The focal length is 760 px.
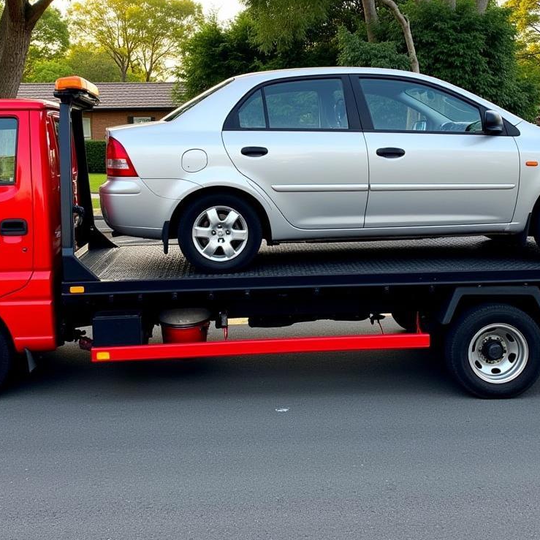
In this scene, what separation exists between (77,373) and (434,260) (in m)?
3.11

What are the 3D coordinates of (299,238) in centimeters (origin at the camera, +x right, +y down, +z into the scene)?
(23, -24, 573)

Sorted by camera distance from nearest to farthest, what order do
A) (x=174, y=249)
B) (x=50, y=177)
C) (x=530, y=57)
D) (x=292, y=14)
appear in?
(x=50, y=177)
(x=174, y=249)
(x=292, y=14)
(x=530, y=57)

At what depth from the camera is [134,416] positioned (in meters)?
5.43

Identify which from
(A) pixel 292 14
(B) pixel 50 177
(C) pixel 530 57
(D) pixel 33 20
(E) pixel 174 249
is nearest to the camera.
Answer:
(B) pixel 50 177

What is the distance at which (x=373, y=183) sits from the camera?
561 centimetres

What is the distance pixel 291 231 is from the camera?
5655 mm

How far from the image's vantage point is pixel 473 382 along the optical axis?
5578 millimetres

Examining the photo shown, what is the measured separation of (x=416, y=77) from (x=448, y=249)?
1506mm

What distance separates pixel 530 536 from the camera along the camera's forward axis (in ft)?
12.0

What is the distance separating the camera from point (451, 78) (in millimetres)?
21271

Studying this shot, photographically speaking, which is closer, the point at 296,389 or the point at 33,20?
the point at 296,389

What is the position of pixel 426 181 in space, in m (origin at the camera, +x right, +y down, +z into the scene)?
(1.17, -0.66, 5.66)

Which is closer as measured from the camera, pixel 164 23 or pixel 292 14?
pixel 292 14

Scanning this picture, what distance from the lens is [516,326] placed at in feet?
18.1

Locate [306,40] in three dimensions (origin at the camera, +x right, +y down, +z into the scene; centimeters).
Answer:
(126, -792, 2581)

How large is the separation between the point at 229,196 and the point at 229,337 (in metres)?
2.12

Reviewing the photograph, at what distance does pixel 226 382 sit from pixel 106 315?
1.23 metres

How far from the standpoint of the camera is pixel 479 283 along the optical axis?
5.46 meters

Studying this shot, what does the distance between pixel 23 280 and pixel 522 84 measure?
2054 cm

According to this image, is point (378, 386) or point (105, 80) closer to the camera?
point (378, 386)

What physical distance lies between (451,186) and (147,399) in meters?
2.80

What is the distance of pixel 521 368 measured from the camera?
5.58 metres
